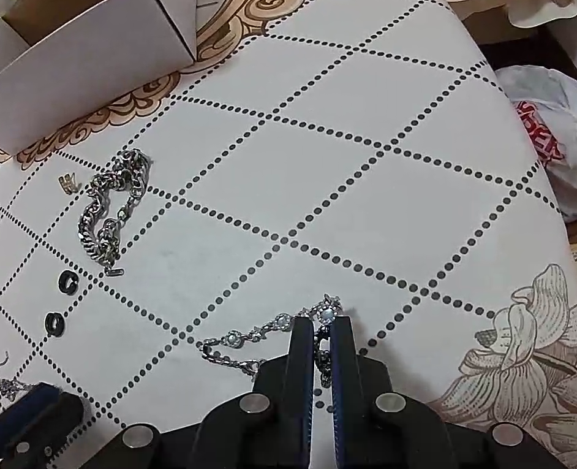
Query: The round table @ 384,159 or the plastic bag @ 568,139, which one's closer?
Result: the round table
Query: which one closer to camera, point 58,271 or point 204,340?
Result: point 204,340
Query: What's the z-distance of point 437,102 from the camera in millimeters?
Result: ~168 millimetres
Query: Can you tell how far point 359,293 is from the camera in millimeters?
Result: ~150 millimetres
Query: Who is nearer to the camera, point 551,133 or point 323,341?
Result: point 323,341
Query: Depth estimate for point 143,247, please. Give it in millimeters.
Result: ~183 millimetres
